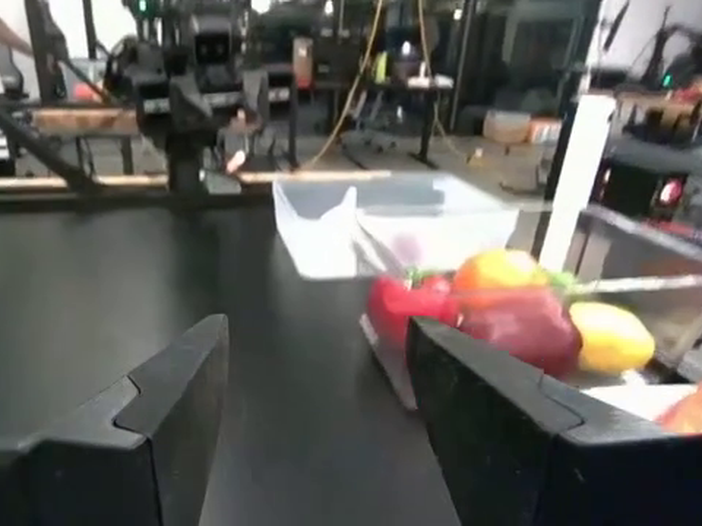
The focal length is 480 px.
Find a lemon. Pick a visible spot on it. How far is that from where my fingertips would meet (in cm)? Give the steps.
Where the fingertips would meet: at (330, 342), depth: about 10.9 cm
Lemon: at (616, 351), depth: about 34.4 cm
Forward = object depth - fingertip depth = 34.4 - 10.9 = 23.5 cm
Right of the fingertips: about 23.2 cm
Down from the fingertips: about 4.7 cm
Total distance = sqrt(forward^2 + right^2 + down^2) = sqrt(23.5^2 + 23.2^2 + 4.7^2) = 33.4 cm
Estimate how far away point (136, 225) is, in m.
0.66
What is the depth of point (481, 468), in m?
0.08
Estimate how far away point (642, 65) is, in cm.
405.2
